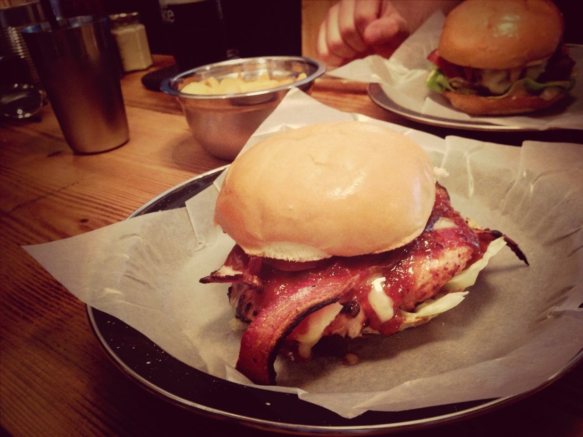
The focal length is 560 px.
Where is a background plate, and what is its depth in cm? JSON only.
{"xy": [433, 120], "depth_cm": 41.8}
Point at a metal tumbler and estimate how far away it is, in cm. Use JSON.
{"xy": [80, 81], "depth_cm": 44.3}
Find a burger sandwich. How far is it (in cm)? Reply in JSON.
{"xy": [340, 240], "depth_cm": 27.2}
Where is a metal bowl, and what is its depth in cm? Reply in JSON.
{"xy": [241, 107], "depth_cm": 39.5}
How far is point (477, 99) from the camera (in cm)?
46.4
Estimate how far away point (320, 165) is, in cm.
28.1
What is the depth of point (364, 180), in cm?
27.6
